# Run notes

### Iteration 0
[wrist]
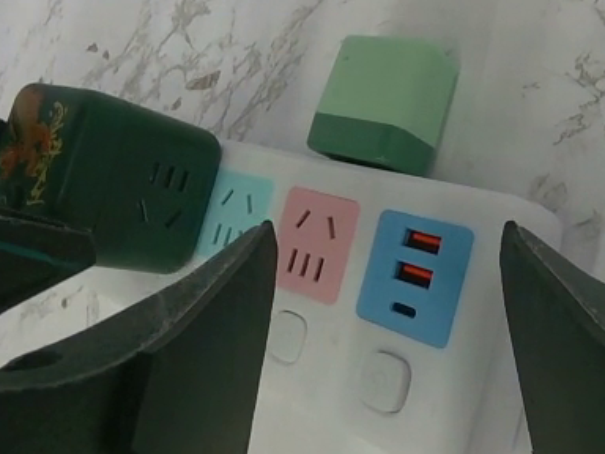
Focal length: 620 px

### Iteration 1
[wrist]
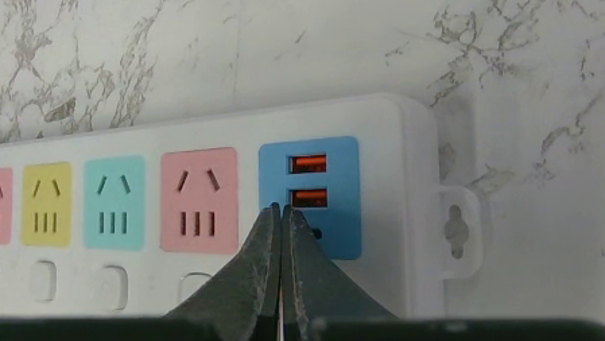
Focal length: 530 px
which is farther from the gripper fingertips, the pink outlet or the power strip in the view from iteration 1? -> the power strip
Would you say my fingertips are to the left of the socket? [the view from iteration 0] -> no
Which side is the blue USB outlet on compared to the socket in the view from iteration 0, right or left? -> right
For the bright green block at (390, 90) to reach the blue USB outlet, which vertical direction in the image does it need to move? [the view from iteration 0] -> down
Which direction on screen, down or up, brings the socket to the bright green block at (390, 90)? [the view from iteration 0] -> up
